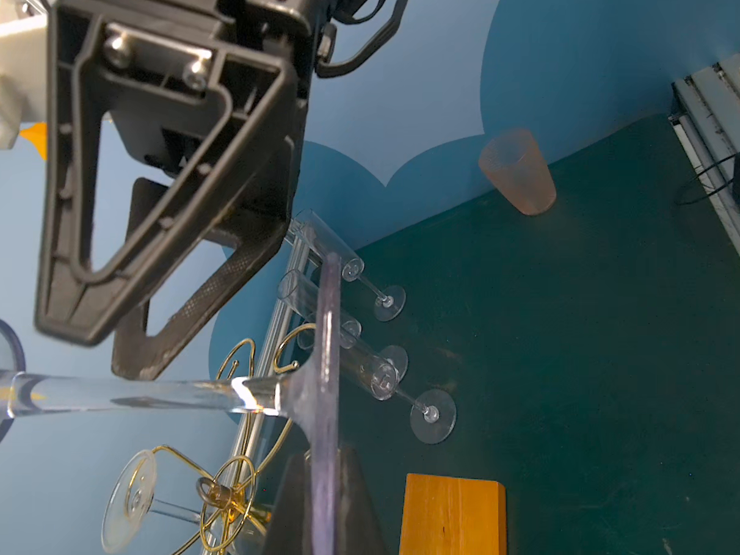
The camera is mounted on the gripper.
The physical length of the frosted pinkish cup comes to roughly 13 cm.
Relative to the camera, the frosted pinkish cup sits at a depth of 60 cm.
